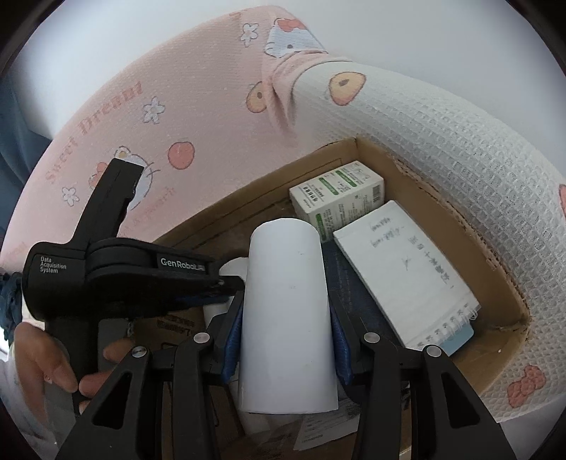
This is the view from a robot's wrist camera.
camera depth of the green-and-white carton at column 335, row 195	19.5 cm
camera depth of the white roll at column 286, row 318	9.0 cm
spatial distance the white roll at column 286, row 318 to the green-and-white carton at column 335, row 195	13.7 cm
the spiral notebook at column 407, row 275 distance from lens	15.4 cm
